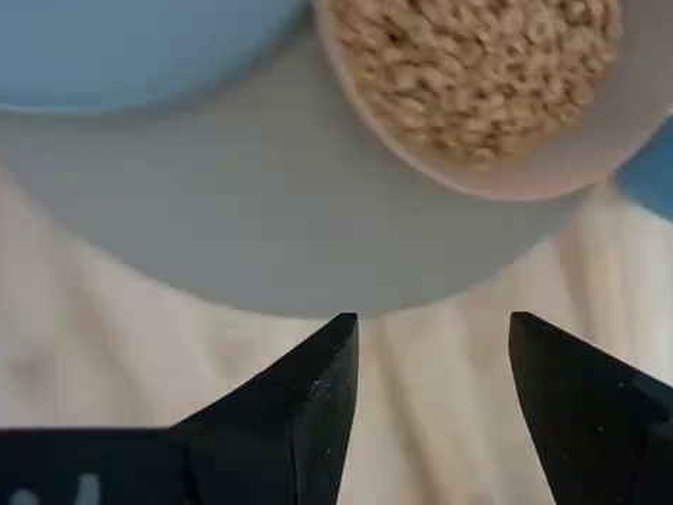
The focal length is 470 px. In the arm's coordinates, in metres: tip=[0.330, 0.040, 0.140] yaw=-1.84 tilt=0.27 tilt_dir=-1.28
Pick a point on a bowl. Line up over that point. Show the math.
Bowl: pixel (478, 60)
Going straight down, the gripper lands at: (352, 225)
Error right in the picture ≈ 0.053 m
Error up in the picture ≈ 0.081 m
Picture right, in the arm's axes = (cos(yaw), sin(yaw)) = (cos(-1.84), sin(-1.84)) = (-0.266, -0.964)
Picture up, in the arm's axes = (-sin(yaw), cos(yaw)) = (0.964, -0.266)
Move = error right · picture right + error up · picture up = 0.053 · (-0.266, -0.964) + 0.081 · (0.964, -0.266) = (0.064, -0.073) m
New position = tip + move = (0.330, 0.040) + (0.064, -0.073) = (0.394, -0.033) m
Distance to move = √(0.064² + (-0.073)²) = 0.097 m
Lined up before moving (within 0.02 m)? 0.097 ≥ 0.02, so no
